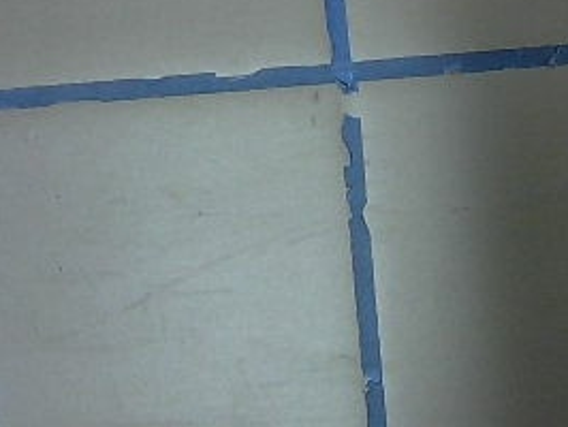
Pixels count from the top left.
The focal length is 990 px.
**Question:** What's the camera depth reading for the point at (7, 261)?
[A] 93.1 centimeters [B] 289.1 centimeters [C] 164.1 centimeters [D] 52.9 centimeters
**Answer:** D

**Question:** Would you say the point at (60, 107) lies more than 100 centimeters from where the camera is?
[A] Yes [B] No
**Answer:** B

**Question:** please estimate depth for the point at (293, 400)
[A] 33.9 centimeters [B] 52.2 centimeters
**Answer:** B

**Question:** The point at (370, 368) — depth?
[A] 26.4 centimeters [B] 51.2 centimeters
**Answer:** B

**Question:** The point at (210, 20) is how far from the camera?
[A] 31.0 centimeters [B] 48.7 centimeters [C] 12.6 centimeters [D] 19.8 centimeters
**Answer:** B

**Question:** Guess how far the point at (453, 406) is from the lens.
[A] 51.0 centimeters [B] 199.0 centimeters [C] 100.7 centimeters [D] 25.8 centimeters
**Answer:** A

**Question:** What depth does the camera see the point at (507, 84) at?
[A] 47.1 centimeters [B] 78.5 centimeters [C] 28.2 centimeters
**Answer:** A

